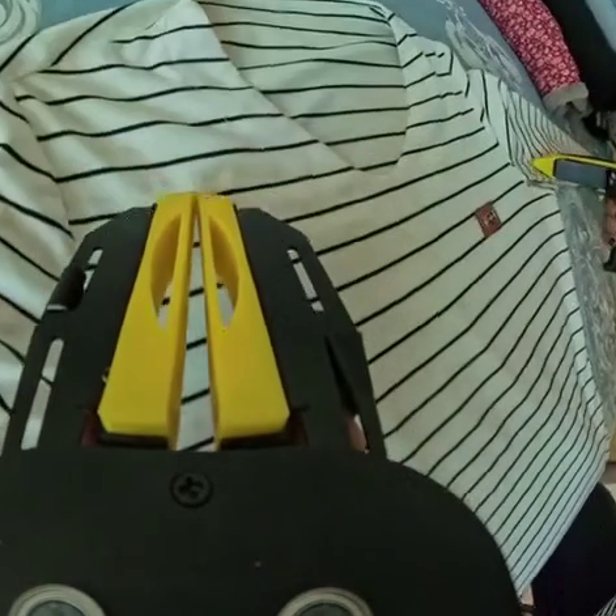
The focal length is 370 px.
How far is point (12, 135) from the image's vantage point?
0.436 ft

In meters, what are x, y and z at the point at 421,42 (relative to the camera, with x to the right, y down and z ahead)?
(0.161, -0.300, 0.370)

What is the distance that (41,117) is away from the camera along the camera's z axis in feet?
0.483

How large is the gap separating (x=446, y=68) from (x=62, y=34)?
1.416 feet

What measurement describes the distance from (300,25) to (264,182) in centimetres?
17.7

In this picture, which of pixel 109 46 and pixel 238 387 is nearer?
pixel 238 387

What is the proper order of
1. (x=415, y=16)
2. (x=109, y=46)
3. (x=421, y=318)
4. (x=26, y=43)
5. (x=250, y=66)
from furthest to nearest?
1. (x=415, y=16)
2. (x=421, y=318)
3. (x=250, y=66)
4. (x=109, y=46)
5. (x=26, y=43)

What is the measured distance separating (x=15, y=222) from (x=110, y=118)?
88 mm

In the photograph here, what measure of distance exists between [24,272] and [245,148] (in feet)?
0.509

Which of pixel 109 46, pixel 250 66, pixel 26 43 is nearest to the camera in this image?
pixel 26 43

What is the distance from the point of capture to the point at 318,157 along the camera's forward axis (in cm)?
25.4

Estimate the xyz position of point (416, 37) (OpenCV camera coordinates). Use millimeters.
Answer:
(154, -305, 366)

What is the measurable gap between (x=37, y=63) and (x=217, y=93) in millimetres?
123

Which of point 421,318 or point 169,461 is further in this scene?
point 421,318

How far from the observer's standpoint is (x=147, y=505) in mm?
50

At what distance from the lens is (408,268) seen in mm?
288

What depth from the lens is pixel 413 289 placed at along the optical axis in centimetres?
28.9

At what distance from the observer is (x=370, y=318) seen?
0.260m

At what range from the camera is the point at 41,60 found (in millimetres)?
145

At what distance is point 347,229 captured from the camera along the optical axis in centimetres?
25.8

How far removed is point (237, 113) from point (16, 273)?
17.3 cm

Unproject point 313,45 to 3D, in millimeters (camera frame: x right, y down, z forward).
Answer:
(18, -227, 275)

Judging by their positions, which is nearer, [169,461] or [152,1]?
[169,461]
